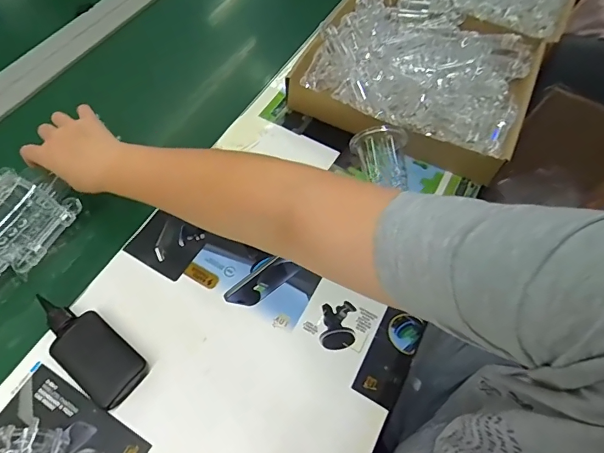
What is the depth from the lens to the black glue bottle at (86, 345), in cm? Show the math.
Edges: (37, 295), (133, 390)
Physical size parallel to the image plane ≈ 13.7 cm
Size in the image = sqrt((133 - 37)^2 + (390 - 295)^2) = 135 px
Focal length ≈ 430 px
Depth = focal length * physical size / size in the image = 430 * 13.7 / 135 = 43.6 cm
